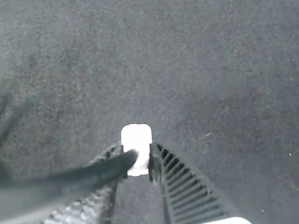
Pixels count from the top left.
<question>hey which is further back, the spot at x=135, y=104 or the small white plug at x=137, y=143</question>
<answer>spot at x=135, y=104</answer>
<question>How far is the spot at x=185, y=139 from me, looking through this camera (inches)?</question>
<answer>7</answer>
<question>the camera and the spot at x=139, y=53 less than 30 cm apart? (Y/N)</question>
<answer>Y</answer>
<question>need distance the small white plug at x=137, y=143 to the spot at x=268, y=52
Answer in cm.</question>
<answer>12</answer>
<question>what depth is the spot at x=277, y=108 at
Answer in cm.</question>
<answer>17</answer>
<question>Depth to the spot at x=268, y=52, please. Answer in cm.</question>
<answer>18</answer>
